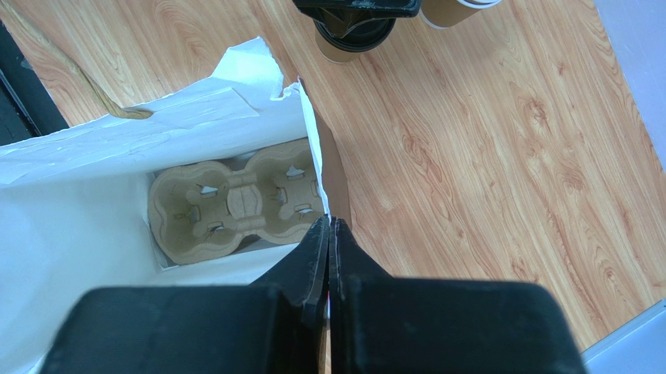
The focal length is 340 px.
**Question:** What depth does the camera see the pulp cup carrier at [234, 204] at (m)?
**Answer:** 0.377

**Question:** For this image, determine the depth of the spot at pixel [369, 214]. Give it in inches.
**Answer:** 17.8

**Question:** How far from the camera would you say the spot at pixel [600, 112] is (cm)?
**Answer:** 49.2

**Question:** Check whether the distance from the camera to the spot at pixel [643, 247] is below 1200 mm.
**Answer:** Yes

